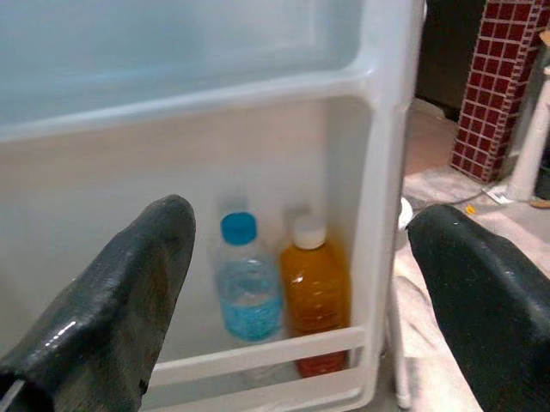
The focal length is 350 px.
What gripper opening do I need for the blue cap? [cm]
3.0 centimetres
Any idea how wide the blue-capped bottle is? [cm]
5.5 centimetres
